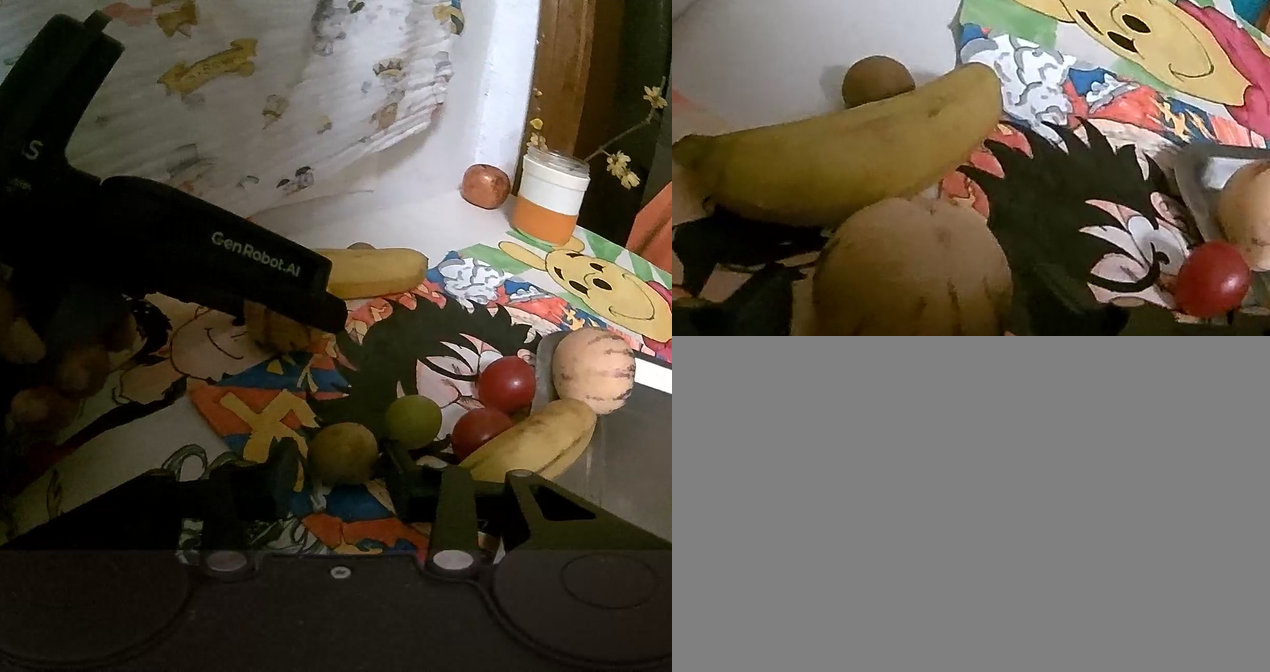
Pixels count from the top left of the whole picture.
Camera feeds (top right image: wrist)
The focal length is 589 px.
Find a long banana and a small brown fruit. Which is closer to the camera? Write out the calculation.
Long banana: pixel (843, 155), depth ≈ 17.6 cm
Small brown fruit: pixel (878, 80), depth ≈ 22.1 cm
Comparison: 17.6 < 22.1
Closer to the camera: long banana
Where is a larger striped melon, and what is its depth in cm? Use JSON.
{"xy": [913, 293], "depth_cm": 12.5}
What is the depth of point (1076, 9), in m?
0.39
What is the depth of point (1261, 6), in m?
0.72
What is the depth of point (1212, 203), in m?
0.26
